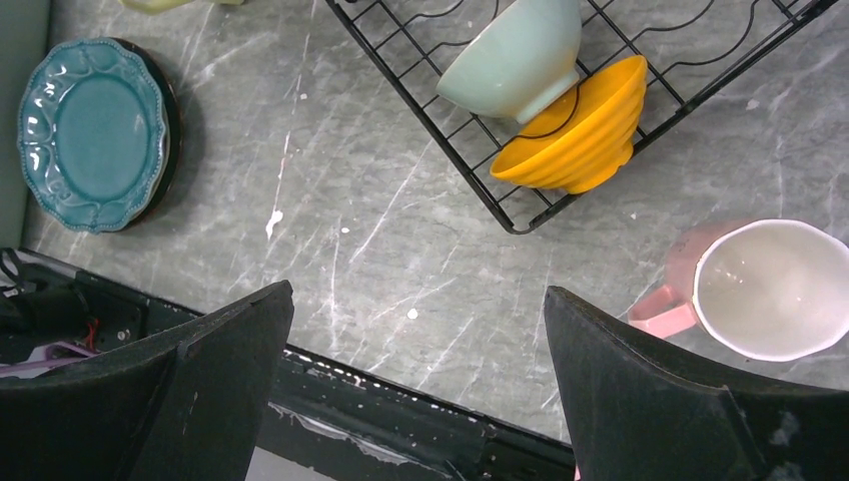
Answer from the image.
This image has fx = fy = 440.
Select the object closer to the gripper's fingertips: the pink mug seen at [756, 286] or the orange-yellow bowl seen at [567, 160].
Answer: orange-yellow bowl
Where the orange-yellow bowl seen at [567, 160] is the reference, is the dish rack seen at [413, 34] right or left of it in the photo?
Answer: left
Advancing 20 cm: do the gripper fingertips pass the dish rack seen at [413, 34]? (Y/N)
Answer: N
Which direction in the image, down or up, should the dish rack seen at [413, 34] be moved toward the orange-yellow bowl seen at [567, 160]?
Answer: down
